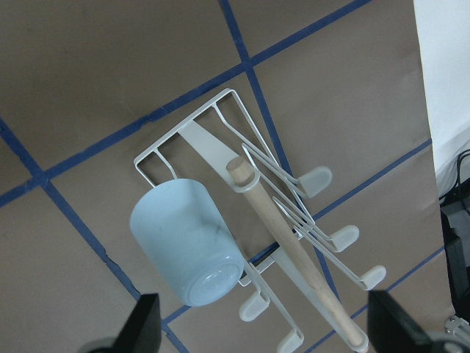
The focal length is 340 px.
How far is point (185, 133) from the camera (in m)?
0.34
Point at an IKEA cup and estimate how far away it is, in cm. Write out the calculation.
Pixel: (178, 227)
Edges: (154, 188), (224, 294)
Size in the image = √((224 - 154)² + (294 - 188)²) = 127 px
Actual size ≈ 9.0 cm
Distance from the camera = focal length · actual size / size in the image = 340 · 9.0 / 127 = 24.1 cm
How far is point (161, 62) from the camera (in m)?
0.34
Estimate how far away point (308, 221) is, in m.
0.47
